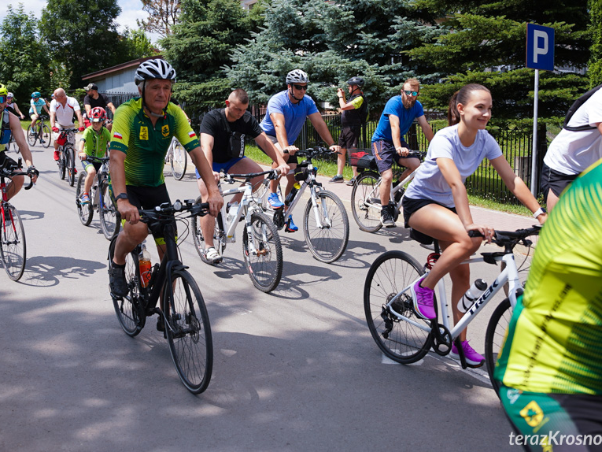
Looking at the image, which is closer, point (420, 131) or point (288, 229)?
point (288, 229)

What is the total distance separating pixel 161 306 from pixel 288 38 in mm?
14966

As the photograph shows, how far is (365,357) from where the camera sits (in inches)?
189

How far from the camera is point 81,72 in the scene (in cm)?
5617

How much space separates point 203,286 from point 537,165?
8.13 meters

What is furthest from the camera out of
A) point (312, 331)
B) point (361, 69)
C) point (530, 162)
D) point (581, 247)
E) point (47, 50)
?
point (47, 50)

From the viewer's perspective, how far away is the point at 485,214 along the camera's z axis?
10177mm

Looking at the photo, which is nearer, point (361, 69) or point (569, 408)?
point (569, 408)

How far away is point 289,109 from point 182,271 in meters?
4.28

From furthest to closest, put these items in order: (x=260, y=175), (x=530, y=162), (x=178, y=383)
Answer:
(x=530, y=162) > (x=260, y=175) > (x=178, y=383)

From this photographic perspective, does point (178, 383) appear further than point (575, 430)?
Yes

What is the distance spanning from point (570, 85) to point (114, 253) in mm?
9715

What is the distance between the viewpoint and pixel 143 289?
485 centimetres

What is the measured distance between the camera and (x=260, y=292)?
6.54 meters

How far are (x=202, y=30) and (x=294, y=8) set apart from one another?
6.60 metres

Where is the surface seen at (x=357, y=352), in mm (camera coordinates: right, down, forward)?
(450, 1003, 4925)

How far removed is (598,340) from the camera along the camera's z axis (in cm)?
183

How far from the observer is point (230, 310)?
234 inches

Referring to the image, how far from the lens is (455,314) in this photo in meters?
4.28

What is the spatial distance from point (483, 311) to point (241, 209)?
276 centimetres

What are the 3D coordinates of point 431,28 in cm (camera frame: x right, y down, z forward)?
(313, -472, 1489)

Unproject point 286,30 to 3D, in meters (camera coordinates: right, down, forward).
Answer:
(-0.44, -5.71, 18.07)

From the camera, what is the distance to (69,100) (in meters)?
14.8
